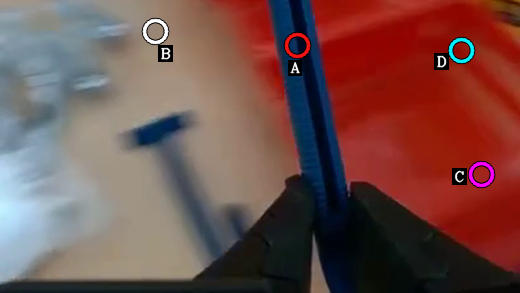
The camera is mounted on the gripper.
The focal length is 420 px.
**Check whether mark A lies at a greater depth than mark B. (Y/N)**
N

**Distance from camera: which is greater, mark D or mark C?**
The more distant is mark D.

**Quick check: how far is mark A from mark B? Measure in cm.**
Approximately 24.7 cm.

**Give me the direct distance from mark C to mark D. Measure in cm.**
Around 11.3 cm.

